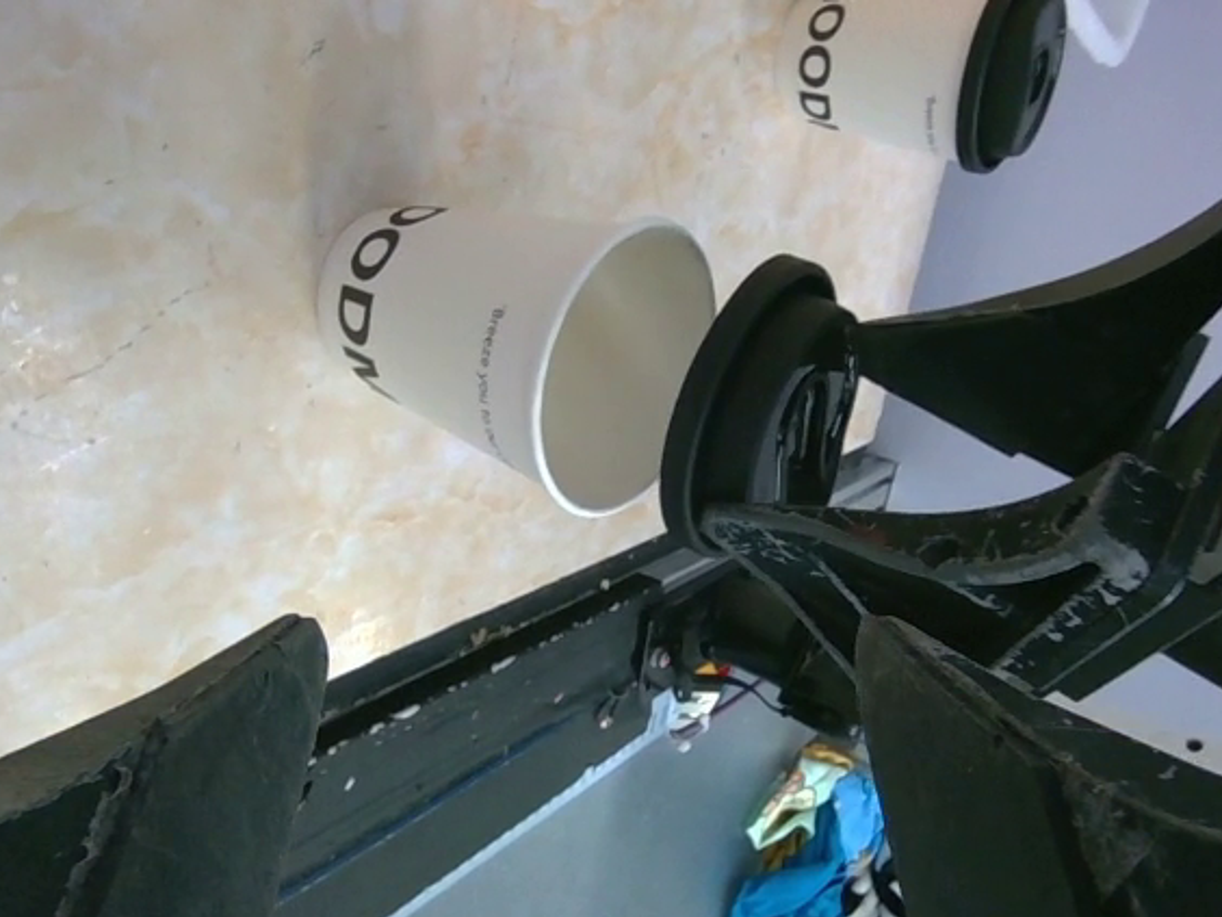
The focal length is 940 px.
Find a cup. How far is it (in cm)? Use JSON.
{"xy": [919, 74], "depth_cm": 43.0}
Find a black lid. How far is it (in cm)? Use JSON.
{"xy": [1015, 55], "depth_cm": 41.3}
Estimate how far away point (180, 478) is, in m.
0.294
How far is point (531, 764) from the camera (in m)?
0.524
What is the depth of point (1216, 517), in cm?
16.0
